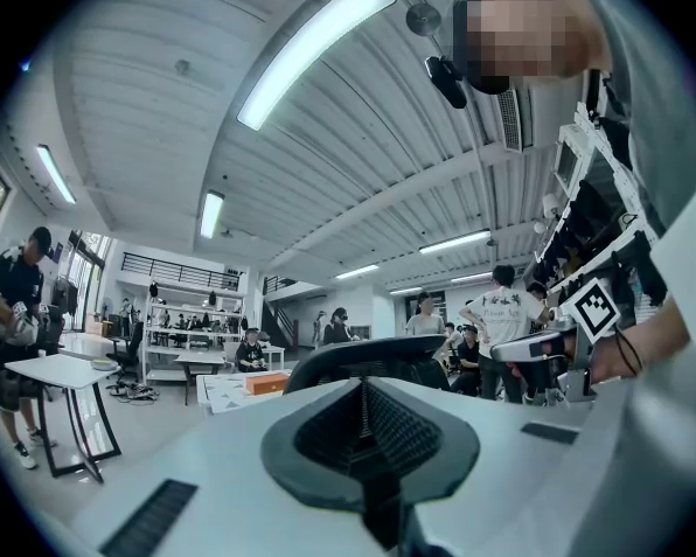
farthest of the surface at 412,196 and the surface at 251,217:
The surface at 251,217.
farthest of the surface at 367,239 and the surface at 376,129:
The surface at 367,239.
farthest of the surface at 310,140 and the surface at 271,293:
The surface at 271,293.
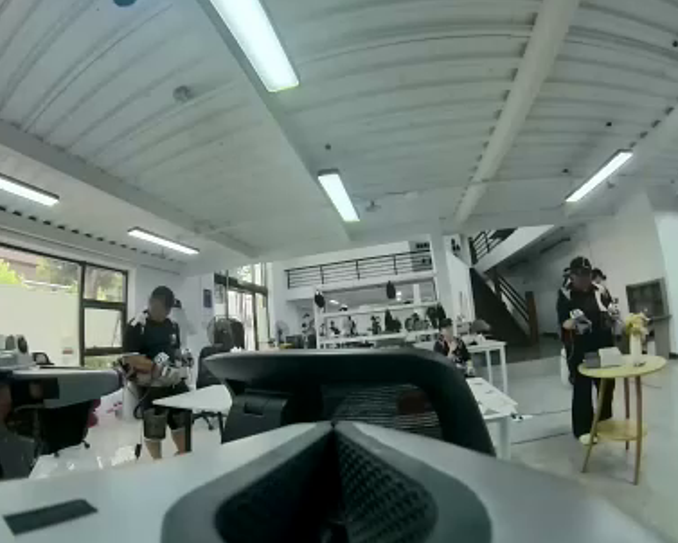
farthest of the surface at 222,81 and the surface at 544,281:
The surface at 544,281.
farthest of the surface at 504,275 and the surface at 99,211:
The surface at 504,275.
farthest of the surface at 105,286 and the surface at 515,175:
The surface at 105,286.
